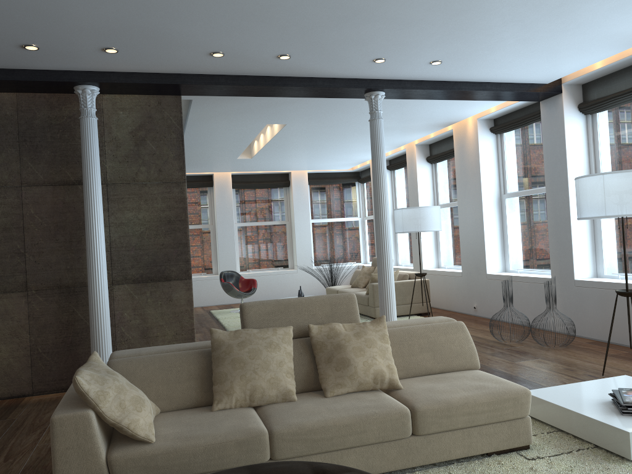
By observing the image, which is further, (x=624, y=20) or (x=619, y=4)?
(x=624, y=20)

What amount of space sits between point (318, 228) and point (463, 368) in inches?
391

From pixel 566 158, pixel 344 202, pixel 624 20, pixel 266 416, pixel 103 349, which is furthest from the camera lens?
pixel 344 202

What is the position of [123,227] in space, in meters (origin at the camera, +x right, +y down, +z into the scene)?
(-1.93, -0.10, 5.48)

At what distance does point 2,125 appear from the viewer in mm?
5199

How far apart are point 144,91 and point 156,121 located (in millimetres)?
321

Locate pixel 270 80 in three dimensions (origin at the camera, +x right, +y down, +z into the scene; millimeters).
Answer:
(-456, -1572, 5500)

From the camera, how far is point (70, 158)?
17.6 ft

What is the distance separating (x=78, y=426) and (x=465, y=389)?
2.09 meters

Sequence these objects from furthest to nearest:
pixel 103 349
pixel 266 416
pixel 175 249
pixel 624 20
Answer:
pixel 175 249
pixel 103 349
pixel 624 20
pixel 266 416

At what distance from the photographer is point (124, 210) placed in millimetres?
5489

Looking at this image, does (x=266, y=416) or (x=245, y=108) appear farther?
(x=245, y=108)

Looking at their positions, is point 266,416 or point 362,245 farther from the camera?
point 362,245

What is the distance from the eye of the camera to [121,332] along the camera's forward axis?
5.45m

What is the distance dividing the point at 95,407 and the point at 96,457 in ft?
0.74

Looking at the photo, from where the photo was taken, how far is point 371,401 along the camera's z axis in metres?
3.09

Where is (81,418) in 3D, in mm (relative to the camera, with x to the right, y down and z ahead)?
(-1078, 831, 2512)

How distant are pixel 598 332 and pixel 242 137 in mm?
5571

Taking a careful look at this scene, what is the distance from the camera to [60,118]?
5.34m

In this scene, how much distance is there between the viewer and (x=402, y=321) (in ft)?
12.9

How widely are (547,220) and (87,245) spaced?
5.71m

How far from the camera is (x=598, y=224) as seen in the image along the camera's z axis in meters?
6.49

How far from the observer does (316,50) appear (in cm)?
484
